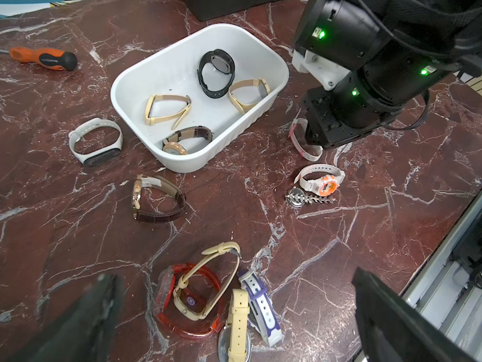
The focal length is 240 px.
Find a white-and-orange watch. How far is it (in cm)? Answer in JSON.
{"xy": [322, 186], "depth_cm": 33.3}
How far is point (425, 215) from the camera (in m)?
0.358
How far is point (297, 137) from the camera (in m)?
0.396
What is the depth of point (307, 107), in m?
0.284
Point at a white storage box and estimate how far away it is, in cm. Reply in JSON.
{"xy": [164, 73], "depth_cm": 38.7}
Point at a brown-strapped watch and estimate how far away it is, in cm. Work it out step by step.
Location: (157, 181)
Edges: (132, 198), (185, 199)
Span in the image = √((185 − 132)² + (199 − 198)²) = 53 px
Actual span ≈ 6.3 cm
Depth = focal length × actual span ÷ span in the image = 240 × 6.3 ÷ 53 = 28.5 cm
